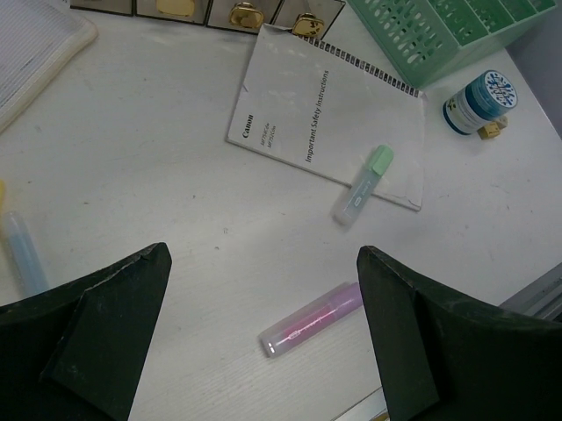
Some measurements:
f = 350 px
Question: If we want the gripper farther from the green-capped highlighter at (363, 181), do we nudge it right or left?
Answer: left

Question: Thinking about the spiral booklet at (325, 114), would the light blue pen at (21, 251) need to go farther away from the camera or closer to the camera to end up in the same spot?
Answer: farther

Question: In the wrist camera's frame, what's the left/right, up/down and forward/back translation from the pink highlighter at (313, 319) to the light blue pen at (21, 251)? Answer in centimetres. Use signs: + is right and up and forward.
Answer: (-23.5, 7.2, -6.2)

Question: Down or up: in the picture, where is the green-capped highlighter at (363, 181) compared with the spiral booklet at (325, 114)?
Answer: down

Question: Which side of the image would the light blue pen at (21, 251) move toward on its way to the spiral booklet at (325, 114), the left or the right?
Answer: right

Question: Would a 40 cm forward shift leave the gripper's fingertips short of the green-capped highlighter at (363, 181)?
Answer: No

